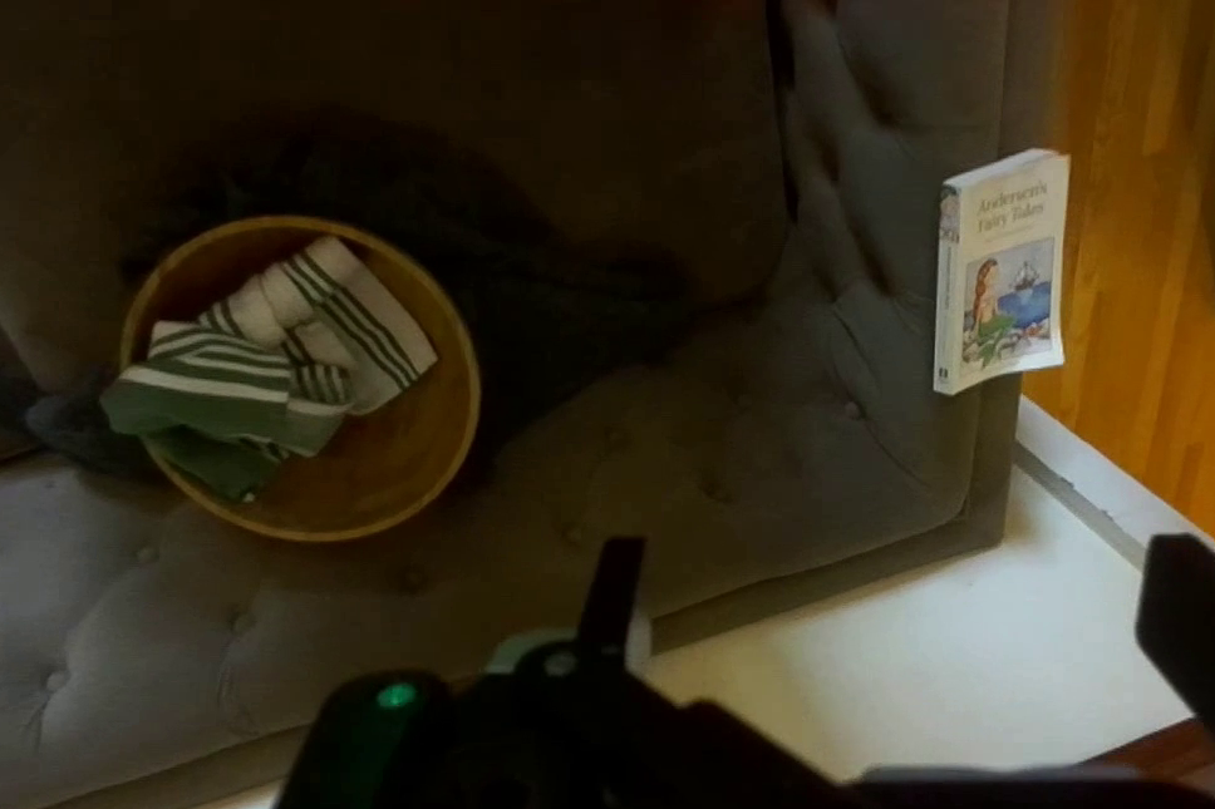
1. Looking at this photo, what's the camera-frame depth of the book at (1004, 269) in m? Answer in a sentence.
I'd say 0.836 m.
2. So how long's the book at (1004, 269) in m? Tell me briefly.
Maybe 0.209 m.
